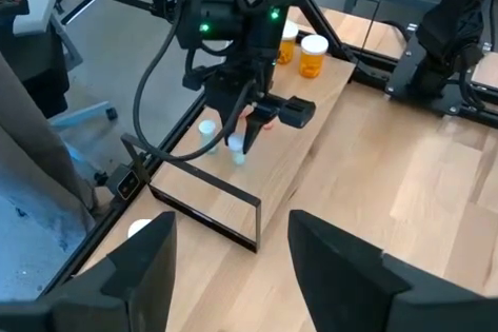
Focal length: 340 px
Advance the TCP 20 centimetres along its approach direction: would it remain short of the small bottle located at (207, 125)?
Yes
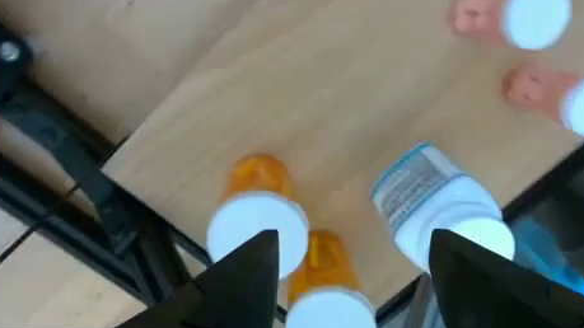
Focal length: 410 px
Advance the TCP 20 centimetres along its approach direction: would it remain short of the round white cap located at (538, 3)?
No
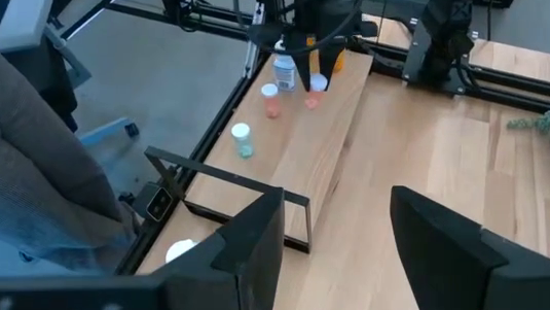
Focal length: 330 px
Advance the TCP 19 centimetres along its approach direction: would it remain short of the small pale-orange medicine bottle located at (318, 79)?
Yes
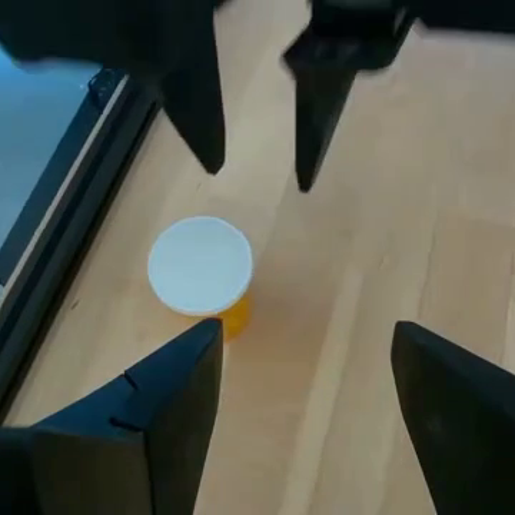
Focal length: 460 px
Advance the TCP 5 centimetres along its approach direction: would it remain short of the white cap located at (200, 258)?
Yes
